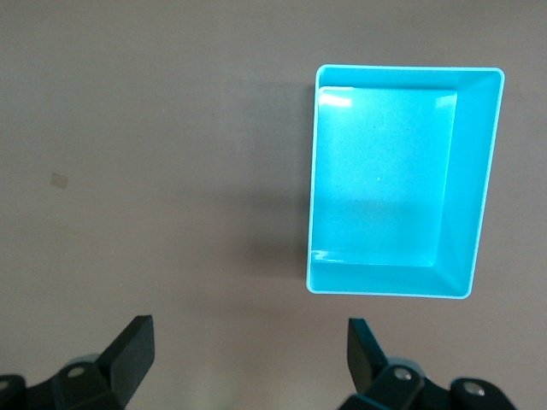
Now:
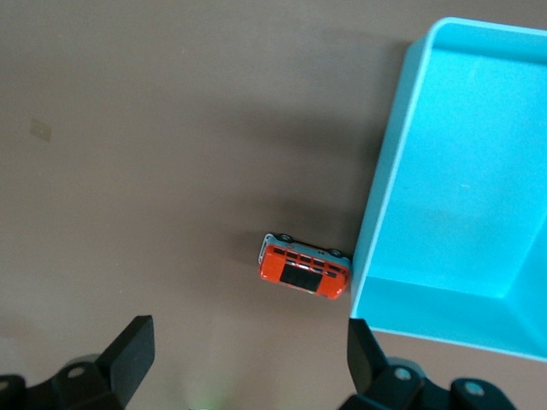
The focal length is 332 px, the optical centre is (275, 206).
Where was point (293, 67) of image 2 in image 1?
[241, 111]
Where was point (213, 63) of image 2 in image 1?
[185, 116]
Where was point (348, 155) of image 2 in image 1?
[290, 168]
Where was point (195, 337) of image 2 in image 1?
[191, 342]
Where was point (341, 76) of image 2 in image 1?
[275, 113]
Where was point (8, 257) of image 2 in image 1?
[29, 291]
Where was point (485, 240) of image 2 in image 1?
[405, 219]
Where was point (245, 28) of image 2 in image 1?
[205, 90]
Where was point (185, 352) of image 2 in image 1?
[183, 358]
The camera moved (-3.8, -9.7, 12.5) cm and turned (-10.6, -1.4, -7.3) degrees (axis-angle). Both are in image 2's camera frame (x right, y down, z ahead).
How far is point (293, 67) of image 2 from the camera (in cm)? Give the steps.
Same point in image 1: (241, 111)
Lens distortion: small
Corrected for the turn = (241, 111) rotated by (10.6, 1.4, 7.3) degrees = (264, 37)
Parallax in y = 37 - 67 = -30 px
Pixels from centre = 37 - 206 = -169 px
Depth = (focal length * move down - pixels from centre * move ahead) / parallax = (332 * (-9.7) - (-169) * 12.5) / (-30) = (-3220.4 - (-2112.5)) / (-30) = -1107.9 / (-30) = 36.9 cm
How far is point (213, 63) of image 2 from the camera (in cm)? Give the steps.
Same point in image 1: (185, 116)
Lens distortion: small
Corrected for the turn = (185, 116) rotated by (10.6, 1.4, 7.3) degrees = (204, 35)
Parallax in y = 35 - 63 = -28 px
Pixels from centre = 35 - 206 = -171 px
Depth = (focal length * move down - pixels from centre * move ahead) / parallax = (332 * (-9.7) - (-171) * 12.5) / (-28) = (-3220.4 - (-2137.5)) / (-28) = -1082.9 / (-28) = 38.7 cm
